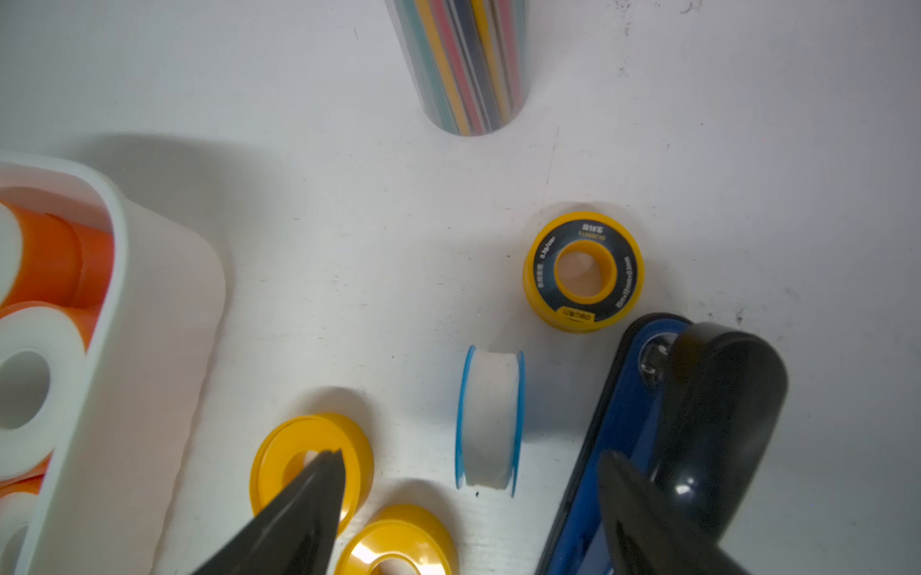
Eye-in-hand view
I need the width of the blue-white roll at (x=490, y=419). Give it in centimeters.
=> Roughly 2.4 centimeters.
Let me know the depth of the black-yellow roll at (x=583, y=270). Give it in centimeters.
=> Looks like 16.8 centimeters.
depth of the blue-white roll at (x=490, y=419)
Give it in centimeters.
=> Close to 11.7 centimeters.
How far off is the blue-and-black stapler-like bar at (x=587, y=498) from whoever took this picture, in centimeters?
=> Close to 14.6 centimeters.
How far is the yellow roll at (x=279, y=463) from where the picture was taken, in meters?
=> About 0.157 meters.
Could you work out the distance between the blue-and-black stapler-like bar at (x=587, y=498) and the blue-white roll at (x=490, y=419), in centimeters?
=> Just about 7.1 centimeters.
